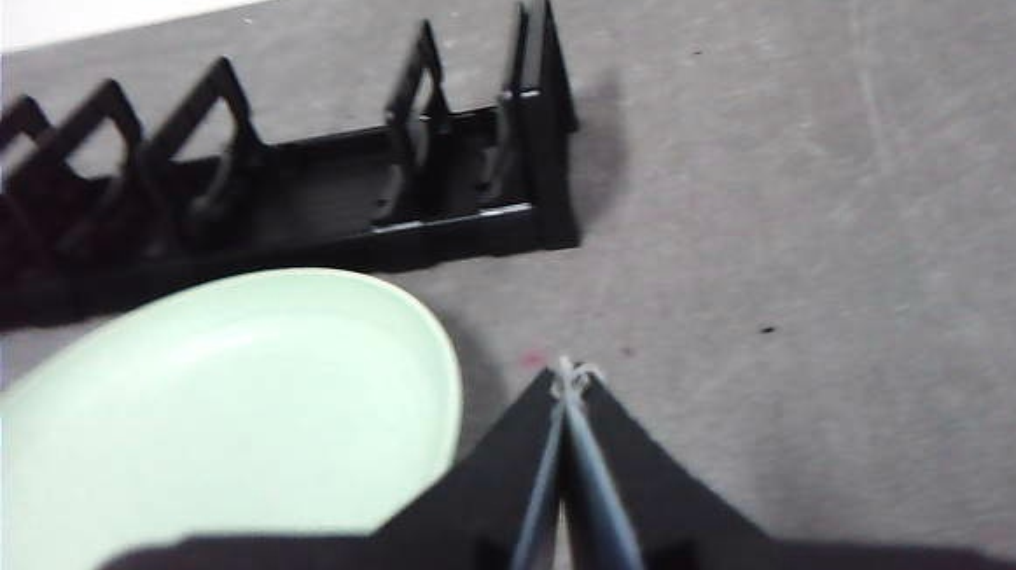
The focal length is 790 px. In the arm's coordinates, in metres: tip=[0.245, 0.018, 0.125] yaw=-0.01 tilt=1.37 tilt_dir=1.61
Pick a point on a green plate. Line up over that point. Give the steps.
Green plate: pixel (229, 403)
Where the gripper would land: below the picture
Offset right in the picture ~ -0.162 m
Offset up in the picture ~ 0.130 m
Picture right, in the arm's axes = (cos(yaw), sin(yaw)) = (cos(-0.01), sin(-0.01)) = (1.000, -0.010)
Picture up, in the arm's axes = (-sin(yaw), cos(yaw)) = (0.010, 1.000)
Move = offset right * picture right + offset up * picture up = -0.162 * (1.000, -0.010) + 0.130 * (0.010, 1.000) = (-0.161, 0.132) m
Goal = tip + move = (0.245, 0.018) + (-0.161, 0.132) = (0.084, 0.150) m
Length of the move = sqrt((-0.161)**2 + 0.132**2) = 0.208 m
Lined up to begin with (within 0.02 m)? 0.208 >= 0.02, so no
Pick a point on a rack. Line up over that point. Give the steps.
Rack: pixel (457, 175)
Where the gripper would land: below the picture
Offset right in the picture ~ -0.081 m
Offset up in the picture ~ 0.261 m
Picture right, in the arm's axes = (cos(yaw), sin(yaw)) = (cos(-0.01), sin(-0.01)) = (1.000, -0.010)
Picture up, in the arm's axes = (-sin(yaw), cos(yaw)) = (0.010, 1.000)
Move = offset right * picture right + offset up * picture up = -0.081 * (1.000, -0.010) + 0.261 * (0.010, 1.000) = (-0.078, 0.262) m
Goal = tip + move = (0.245, 0.018) + (-0.078, 0.262) = (0.167, 0.280) m
Length of the move = sqrt((-0.078)**2 + 0.262**2) = 0.273 m
Lined up to begin with (within 0.02 m)? 0.273 >= 0.02, so no
